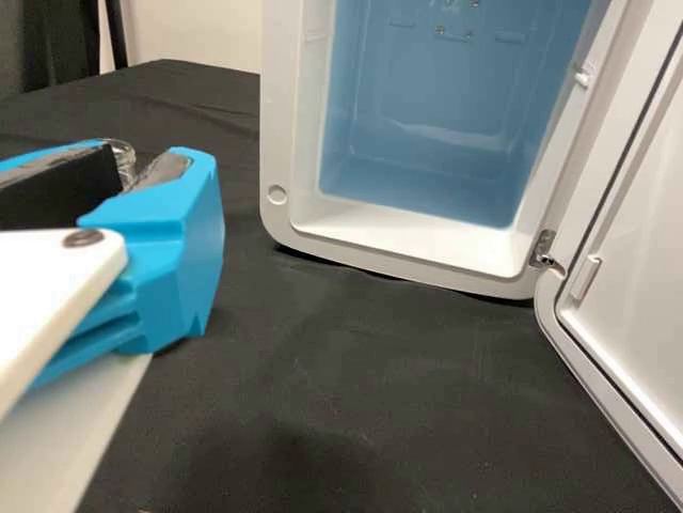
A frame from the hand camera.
**Question:** Depth to the spot at (641, 25), please. (in metres)
**Answer:** 0.293

**Question:** Say the depth of the spot at (512, 155). (in metres)
**Answer:** 0.534

**Question:** Determine the distance from the spot at (265, 28) to the spot at (512, 168). (in metres)
**Answer:** 0.316

